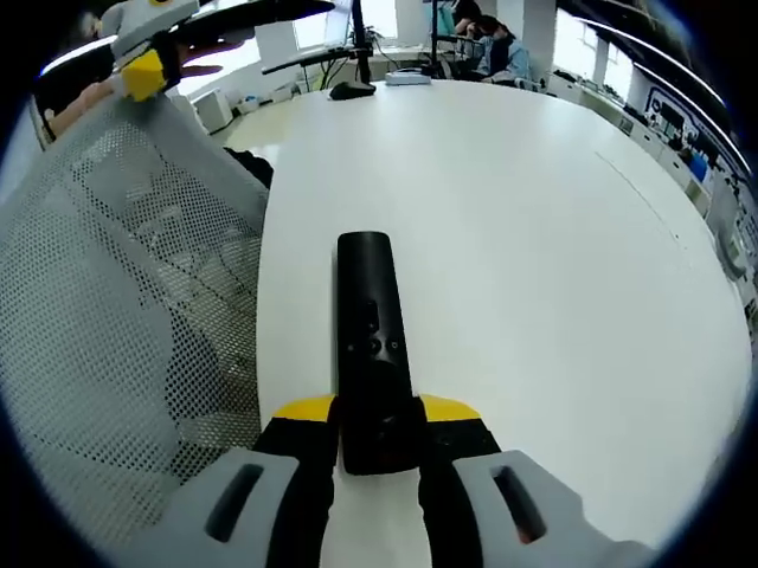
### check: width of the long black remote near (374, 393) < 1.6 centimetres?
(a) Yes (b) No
b

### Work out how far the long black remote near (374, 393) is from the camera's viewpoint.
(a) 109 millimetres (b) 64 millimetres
a

